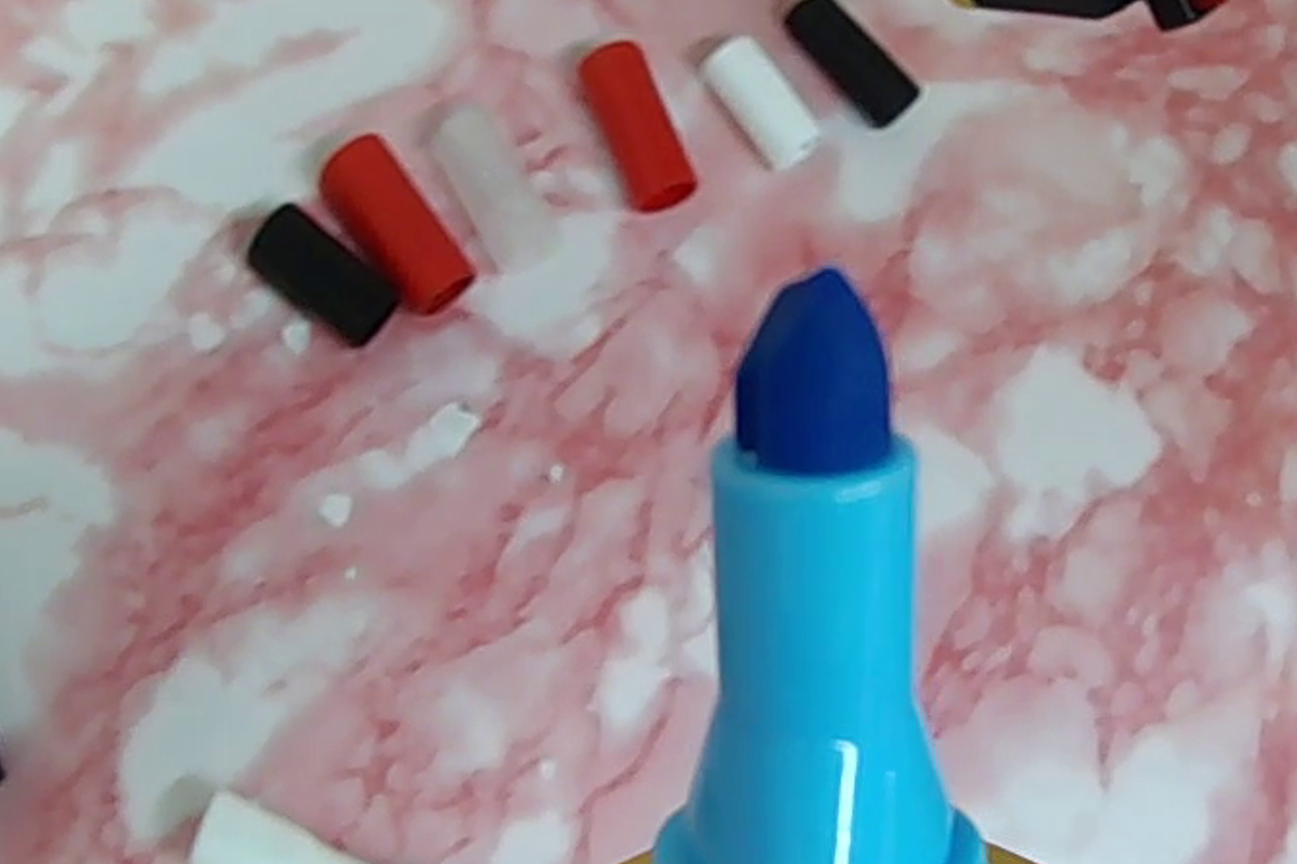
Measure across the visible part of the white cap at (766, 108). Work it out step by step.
Real span ≈ 3.4 cm
Edge pixels: (719, 45), (803, 158)
Span in pixels = sqrt((803 - 719)^2 + (158 - 45)^2) = 141 px
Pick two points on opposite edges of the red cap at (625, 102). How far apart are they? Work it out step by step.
Real span ≈ 4.0 cm
Edge pixels: (602, 47), (670, 206)
Span in pixels = sqrt((670 - 602)^2 + (206 - 47)^2) = 173 px
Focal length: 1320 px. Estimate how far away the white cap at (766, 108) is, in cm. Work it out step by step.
Depth = focal length * real span / span in pixels = 1320 * 3.4 / 141 = 31.8 cm
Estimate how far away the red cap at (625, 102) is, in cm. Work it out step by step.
Depth = focal length * real span / span in pixels = 1320 * 4.0 / 173 = 30.5 cm
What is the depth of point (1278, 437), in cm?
34.2
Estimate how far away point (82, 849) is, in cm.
18.8
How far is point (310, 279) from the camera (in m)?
0.245
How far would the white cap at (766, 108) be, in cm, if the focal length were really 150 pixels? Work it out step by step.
Depth = focal length * real span / span in pixels = 150 * 3.4 / 141 = 3.6 cm
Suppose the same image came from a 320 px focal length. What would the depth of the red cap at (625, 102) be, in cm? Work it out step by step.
Depth = focal length * real span / span in pixels = 320 * 4.0 / 173 = 7.4 cm
